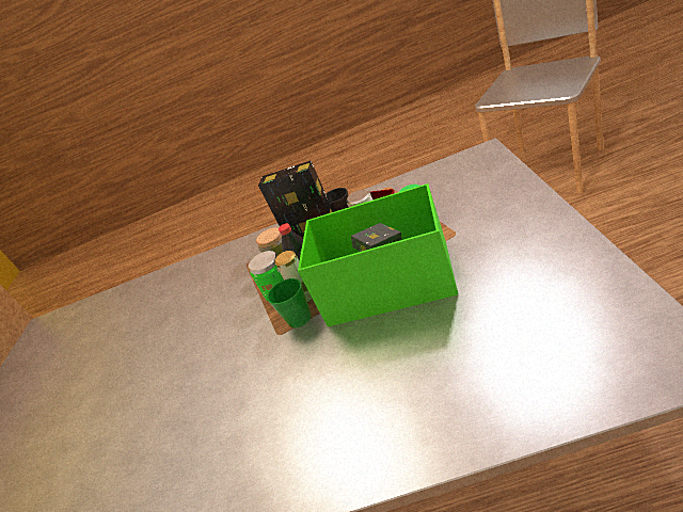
Input: Compare the cup at (292, 307) with the box at (295, 195): which one is closer to the camera?
Output: The cup
Input: how about point (335, 308), is it farther than 51 cm from the camera
Output: Yes
Input: From the cup at (292, 307), how far is point (402, 218)?
Output: 33.3 cm
Input: Which one is farther, camera-wise: point (348, 282) or point (493, 210)?
Output: Point (493, 210)
